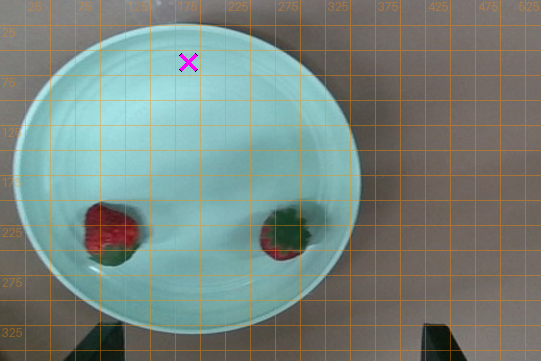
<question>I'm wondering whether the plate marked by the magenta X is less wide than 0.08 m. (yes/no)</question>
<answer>No.</answer>
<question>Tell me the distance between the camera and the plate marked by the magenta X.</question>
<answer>0.286 m.</answer>
